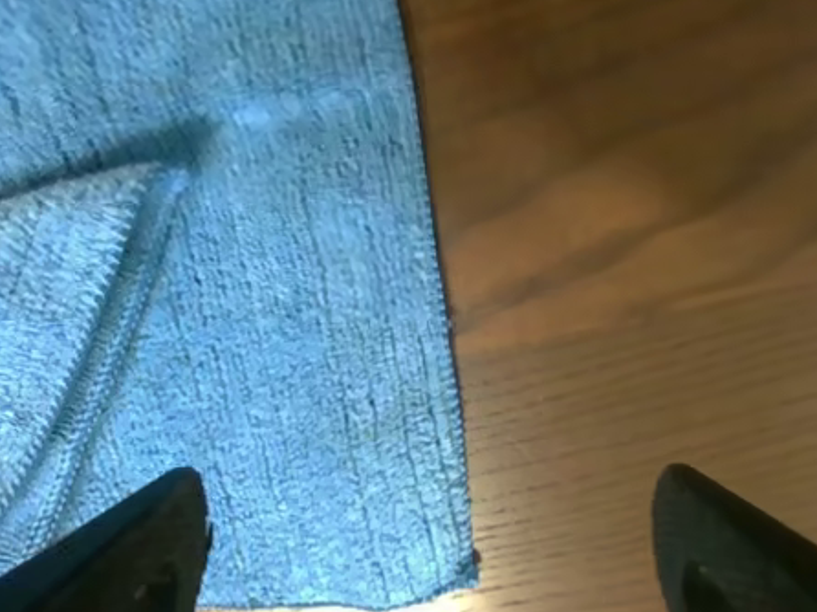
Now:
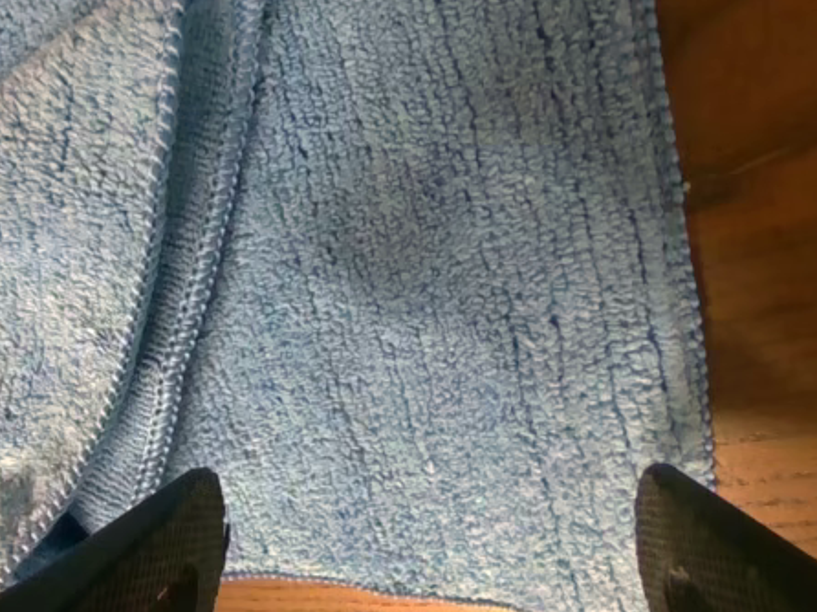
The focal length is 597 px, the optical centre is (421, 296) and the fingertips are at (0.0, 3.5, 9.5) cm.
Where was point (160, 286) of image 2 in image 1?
[77, 378]
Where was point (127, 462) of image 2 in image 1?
[20, 522]
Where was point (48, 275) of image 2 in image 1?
out of view
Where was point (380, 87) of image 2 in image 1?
[260, 245]
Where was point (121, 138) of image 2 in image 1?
[69, 275]
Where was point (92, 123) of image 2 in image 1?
[45, 262]
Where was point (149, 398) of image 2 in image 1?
[51, 466]
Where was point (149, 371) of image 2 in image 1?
[55, 443]
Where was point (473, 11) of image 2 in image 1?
[326, 211]
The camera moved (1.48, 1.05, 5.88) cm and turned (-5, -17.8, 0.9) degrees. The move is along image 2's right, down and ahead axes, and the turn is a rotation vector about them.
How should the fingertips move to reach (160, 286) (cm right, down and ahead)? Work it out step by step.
In image 1: (77, 378)
Lens distortion: small
Without the rotation = (77, 378) rotated by (5, 17.8, -0.9) degrees = (295, 322)
Parallax in x = 295 - 160 = 135 px
Pixels from centre = 295 - 421 = -126 px
Depth = (focal length · move right - pixels from centre · move ahead) / parallax = (597 · 1.48 - (-126) · 5.88) / 135 = (883.56 - (-740.88)) / 135 = 1624.44 / 135 = 12.0 cm
Right of the camera = (x - centre x) · depth / focal length = (160 - 421) · 12.0 / 597 = -5.2 cm
Down from the camera = (y - centre y) · depth / focal length = (286 - 296) · 12.0 / 597 = -0.2 cm
Offset = (right, down, depth) - fingertips = (-5.2, -0.2, 12.0) - (0.0, 3.5, 9.5) = (-5.2, -3.7, 2.5) cm
Between the fingers? no
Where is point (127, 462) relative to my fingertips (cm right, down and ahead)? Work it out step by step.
In image 1: (20, 522)
Lens distortion: small
Without the rotation = (20, 522) rotated by (5, 17.8, -0.9) degrees = (258, 442)
Parallax in x = 258 - 127 = 131 px
Pixels from centre = 258 - 421 = -163 px
Depth = (focal length · move right - pixels from centre · move ahead) / parallax = (597 · 1.48 - (-163) · 5.88) / 131 = (883.56 - (-958.44)) / 131 = 1842 / 131 = 14.1 cm
Right of the camera = (x - centre x) · depth / focal length = (127 - 421) · 14.1 / 597 = -6.9 cm
Down from the camera = (y - centre y) · depth / focal length = (462 - 296) · 14.1 / 597 = 3.9 cm
Offset = (right, down, depth) - fingertips = (-6.9, 3.9, 14.1) - (0.0, 3.5, 9.5) = (-6.9, 0.4, 4.6) cm
Between the fingers? no
